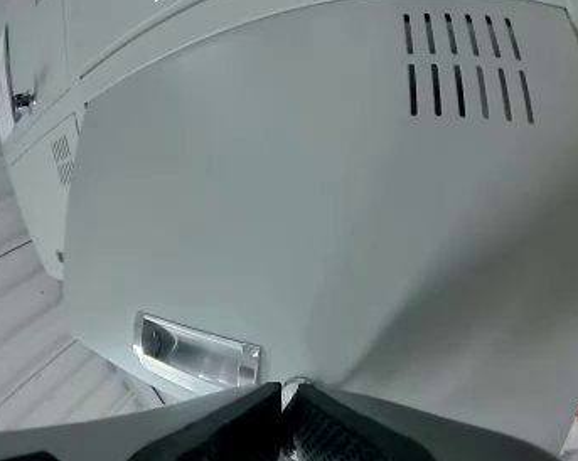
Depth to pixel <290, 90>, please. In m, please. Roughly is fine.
0.14
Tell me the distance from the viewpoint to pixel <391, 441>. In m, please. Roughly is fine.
0.05
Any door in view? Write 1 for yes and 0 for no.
1
